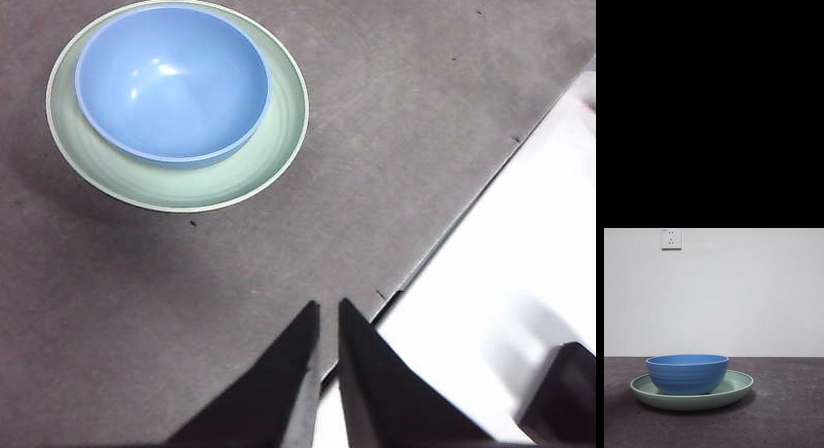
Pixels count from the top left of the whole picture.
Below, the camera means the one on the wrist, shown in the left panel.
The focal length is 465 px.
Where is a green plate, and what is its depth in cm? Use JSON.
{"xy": [272, 151], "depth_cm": 38.8}
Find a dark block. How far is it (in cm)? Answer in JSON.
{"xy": [568, 402], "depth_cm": 37.3}
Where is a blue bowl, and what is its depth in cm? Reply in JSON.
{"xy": [170, 82], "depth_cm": 40.9}
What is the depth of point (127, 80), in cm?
38.1
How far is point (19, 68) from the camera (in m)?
0.384
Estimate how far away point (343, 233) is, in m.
0.389
